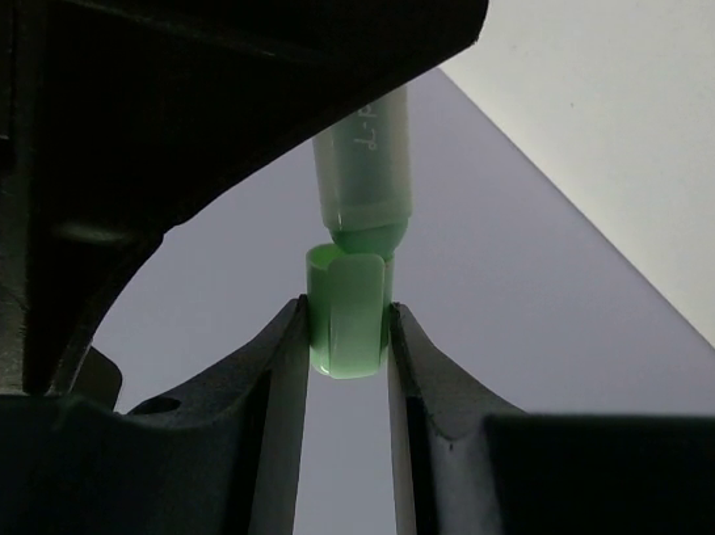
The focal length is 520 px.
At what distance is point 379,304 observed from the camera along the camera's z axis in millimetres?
138

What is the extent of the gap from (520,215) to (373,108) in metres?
0.573

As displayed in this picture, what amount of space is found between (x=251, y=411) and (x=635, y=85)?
0.458 m

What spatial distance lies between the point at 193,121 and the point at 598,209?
1.992 ft

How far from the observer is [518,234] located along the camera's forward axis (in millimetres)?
647

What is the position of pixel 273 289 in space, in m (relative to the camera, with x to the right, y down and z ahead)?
(-0.101, 0.026, 0.626)

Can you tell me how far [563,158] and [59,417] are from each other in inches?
24.43

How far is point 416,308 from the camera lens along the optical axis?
2.080 feet

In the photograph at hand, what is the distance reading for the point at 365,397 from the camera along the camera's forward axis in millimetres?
621

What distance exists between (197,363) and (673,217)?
54.7 cm

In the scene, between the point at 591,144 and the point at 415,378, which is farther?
the point at 591,144

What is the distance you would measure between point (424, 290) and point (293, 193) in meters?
0.202

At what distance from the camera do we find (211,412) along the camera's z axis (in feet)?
0.237

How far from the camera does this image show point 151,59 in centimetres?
8.7

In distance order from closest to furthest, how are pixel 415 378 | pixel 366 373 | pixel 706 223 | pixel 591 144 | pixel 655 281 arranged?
1. pixel 415 378
2. pixel 366 373
3. pixel 706 223
4. pixel 591 144
5. pixel 655 281

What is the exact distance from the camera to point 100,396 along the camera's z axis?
0.540ft

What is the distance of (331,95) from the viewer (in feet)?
0.335

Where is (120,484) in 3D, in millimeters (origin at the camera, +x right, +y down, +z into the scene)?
(-19, 17, 42)

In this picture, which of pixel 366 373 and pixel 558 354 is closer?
pixel 366 373

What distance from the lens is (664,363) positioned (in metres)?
0.645

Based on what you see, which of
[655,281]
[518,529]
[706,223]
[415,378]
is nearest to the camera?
[518,529]

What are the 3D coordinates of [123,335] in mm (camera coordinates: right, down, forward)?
(-276, 80, 614)

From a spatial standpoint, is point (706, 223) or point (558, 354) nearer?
point (706, 223)
